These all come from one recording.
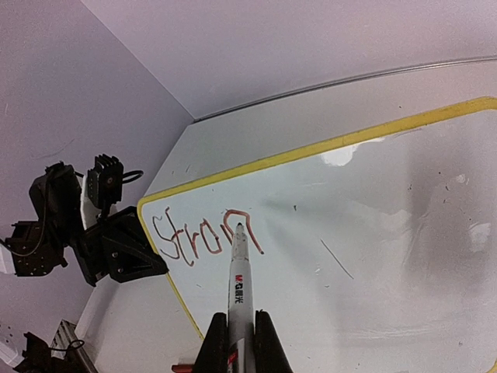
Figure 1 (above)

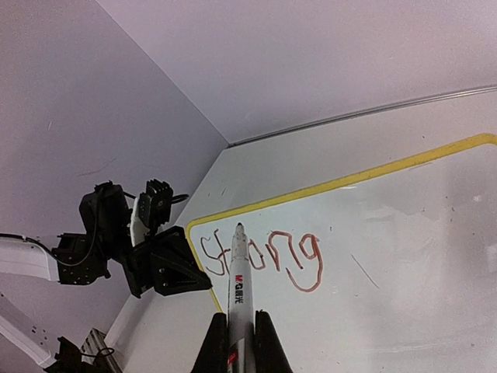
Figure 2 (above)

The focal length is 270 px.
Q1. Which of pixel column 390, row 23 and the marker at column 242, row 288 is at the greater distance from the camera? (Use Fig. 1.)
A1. Pixel column 390, row 23

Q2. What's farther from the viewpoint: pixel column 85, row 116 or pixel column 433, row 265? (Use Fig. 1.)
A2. Pixel column 85, row 116

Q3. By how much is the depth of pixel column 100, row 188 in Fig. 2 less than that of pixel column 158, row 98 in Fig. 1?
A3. 438 millimetres

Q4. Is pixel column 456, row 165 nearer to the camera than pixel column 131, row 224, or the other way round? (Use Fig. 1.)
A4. Pixel column 456, row 165

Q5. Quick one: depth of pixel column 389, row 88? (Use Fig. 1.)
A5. 415 millimetres

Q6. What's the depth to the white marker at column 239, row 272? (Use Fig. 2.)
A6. 117 millimetres

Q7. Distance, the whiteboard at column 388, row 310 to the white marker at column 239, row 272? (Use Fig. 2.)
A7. 144 millimetres

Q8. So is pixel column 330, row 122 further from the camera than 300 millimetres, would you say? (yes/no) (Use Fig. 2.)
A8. Yes

